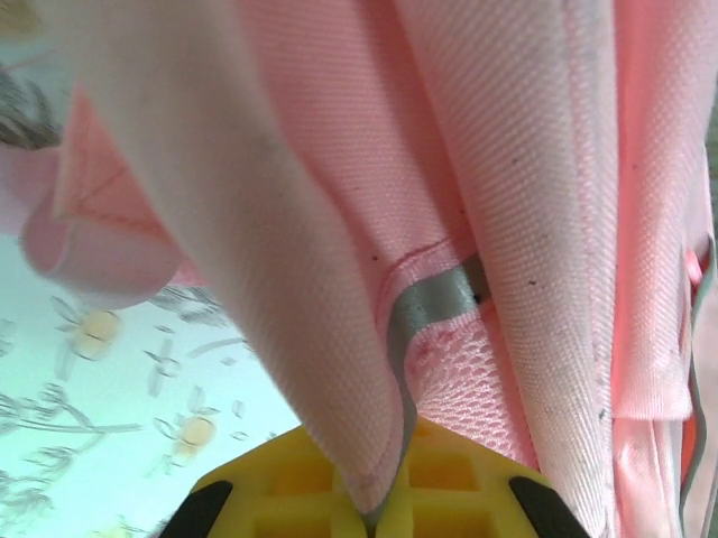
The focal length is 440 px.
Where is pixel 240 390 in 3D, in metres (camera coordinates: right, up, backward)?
(-0.052, -0.052, -0.186)

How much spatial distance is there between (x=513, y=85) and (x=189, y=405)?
16.4cm

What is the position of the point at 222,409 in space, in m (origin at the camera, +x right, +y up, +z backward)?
(-0.059, -0.058, -0.182)

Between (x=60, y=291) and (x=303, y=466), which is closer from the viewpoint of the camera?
(x=303, y=466)

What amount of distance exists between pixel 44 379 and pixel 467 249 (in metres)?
0.143

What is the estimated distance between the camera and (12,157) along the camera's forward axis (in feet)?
0.427

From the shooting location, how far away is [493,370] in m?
0.086

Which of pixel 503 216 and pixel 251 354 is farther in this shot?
pixel 251 354

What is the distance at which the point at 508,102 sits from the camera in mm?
62

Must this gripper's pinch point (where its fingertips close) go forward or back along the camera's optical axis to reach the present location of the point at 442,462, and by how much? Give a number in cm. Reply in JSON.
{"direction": "back", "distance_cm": 2.3}

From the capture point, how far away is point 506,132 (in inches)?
2.53

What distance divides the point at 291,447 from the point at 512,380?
0.045 m

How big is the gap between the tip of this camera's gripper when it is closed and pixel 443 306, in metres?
0.033

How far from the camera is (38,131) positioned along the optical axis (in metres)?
0.134

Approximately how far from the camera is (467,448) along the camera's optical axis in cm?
7.1

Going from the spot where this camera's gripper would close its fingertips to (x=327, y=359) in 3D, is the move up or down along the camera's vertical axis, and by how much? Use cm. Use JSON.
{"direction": "up", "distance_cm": 2.2}

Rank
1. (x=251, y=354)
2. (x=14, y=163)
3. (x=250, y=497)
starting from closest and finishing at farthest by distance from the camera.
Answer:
1. (x=250, y=497)
2. (x=14, y=163)
3. (x=251, y=354)

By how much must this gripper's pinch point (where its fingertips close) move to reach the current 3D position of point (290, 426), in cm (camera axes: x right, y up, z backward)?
(-3.6, -3.9, -11.1)

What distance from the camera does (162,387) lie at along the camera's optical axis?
0.542ft

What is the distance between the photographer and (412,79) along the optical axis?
0.069 metres

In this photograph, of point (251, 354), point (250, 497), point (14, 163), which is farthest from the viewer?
point (251, 354)

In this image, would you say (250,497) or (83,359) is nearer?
(250,497)

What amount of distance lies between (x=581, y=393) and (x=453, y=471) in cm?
3.2

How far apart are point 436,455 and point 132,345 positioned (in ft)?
0.423

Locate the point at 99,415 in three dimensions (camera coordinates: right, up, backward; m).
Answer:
(-0.093, -0.051, -0.152)

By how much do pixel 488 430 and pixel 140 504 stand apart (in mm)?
144

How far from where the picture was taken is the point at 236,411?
0.186 m
